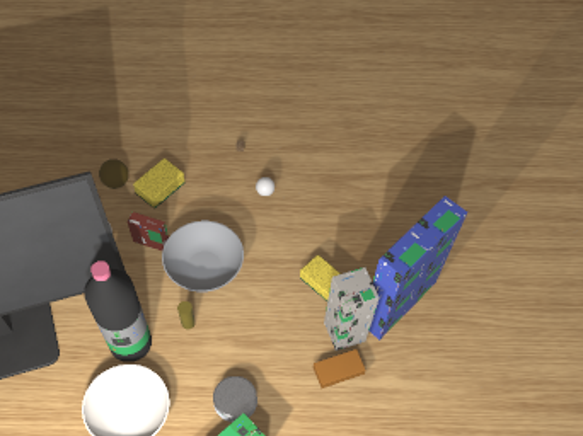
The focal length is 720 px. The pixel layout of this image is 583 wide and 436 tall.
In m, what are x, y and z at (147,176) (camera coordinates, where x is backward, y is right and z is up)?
(-1.626, -0.325, 0.093)

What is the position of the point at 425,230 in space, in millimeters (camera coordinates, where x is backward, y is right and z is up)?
(-1290, 236, -24)

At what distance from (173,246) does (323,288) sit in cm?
33.4

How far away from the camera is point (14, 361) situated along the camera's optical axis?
1.404 meters

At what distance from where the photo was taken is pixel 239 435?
1276 millimetres

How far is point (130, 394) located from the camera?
1.382 m

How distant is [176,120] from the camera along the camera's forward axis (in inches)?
69.55

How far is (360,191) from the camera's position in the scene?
5.476ft

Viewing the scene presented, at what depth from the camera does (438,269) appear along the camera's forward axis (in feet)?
4.826

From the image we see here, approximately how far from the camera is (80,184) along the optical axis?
3.673ft

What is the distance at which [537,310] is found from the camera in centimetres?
151.9

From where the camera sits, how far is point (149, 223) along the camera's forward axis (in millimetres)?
1506

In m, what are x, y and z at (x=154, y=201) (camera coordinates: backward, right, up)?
(-1.604, -0.306, 0.035)

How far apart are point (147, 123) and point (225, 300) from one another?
0.518m
